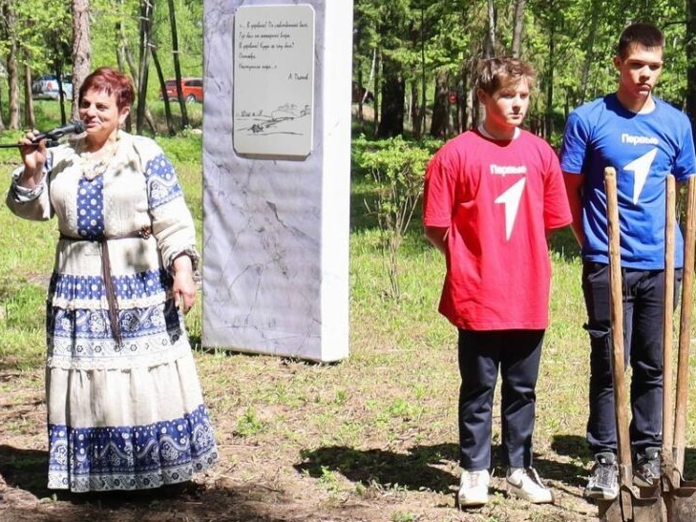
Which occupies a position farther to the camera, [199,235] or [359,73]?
[359,73]

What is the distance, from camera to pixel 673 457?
5186mm

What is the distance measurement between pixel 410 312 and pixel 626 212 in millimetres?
5706

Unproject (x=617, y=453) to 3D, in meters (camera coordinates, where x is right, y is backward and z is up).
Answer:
(1.17, -5.67, -0.84)

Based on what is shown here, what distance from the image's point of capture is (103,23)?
49.9m

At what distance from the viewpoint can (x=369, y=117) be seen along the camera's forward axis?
6775cm

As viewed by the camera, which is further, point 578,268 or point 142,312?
point 578,268

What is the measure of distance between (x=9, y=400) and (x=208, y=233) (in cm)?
208

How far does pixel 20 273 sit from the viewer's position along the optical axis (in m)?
13.7

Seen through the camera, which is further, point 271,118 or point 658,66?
point 271,118

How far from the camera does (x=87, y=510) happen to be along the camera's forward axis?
5.78 m

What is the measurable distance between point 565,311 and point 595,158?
18.7 ft

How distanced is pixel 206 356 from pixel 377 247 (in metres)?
6.39

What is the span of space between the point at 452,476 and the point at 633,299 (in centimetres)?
136

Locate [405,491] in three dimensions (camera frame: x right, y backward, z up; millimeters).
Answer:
(264, -6045, -1065)

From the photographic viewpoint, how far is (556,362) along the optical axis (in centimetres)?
918

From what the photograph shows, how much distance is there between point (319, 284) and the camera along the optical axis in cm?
908

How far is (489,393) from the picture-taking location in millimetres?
5670

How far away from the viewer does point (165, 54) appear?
73258 millimetres

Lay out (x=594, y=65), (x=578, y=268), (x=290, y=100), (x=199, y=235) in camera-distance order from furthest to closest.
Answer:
(x=594, y=65) > (x=199, y=235) > (x=578, y=268) > (x=290, y=100)

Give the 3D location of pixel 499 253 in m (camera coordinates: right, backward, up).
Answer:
(0.63, -5.48, 0.03)

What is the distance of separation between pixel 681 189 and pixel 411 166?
26.7 ft

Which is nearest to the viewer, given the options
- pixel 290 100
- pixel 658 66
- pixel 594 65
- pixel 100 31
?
pixel 658 66
